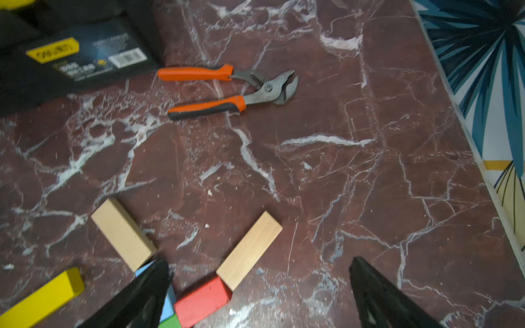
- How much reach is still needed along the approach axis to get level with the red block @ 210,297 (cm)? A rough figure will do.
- About 6 centimetres, forward only.
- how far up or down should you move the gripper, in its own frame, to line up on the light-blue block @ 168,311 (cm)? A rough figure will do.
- It's 15 centimetres down in the gripper's frame.
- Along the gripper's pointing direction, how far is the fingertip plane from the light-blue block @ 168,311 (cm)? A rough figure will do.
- Around 6 centimetres to go.
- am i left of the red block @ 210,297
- No.
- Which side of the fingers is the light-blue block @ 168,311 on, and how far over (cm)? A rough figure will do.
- It's 11 centimetres left.
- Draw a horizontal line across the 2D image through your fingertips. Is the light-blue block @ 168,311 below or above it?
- The light-blue block @ 168,311 appears below the fingertips in the 2D image.
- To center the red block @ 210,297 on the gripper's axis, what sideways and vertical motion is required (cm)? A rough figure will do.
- Move 6 centimetres left and 14 centimetres down.
